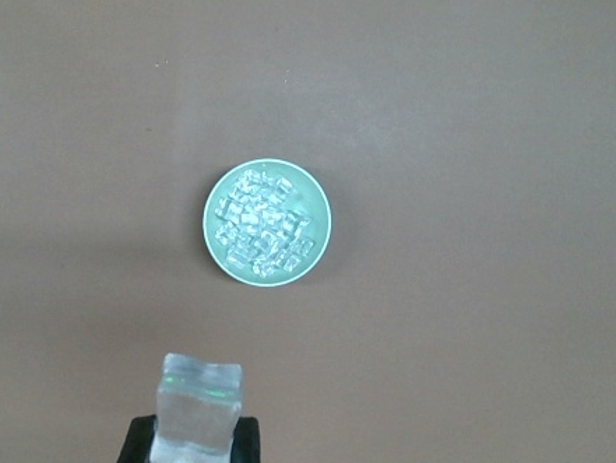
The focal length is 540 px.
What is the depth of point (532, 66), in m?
0.59
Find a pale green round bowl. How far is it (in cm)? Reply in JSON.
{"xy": [308, 202], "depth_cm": 59.2}
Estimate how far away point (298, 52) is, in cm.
58.9
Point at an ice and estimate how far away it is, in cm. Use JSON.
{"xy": [200, 393], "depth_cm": 15.2}
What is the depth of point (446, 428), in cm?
65.4
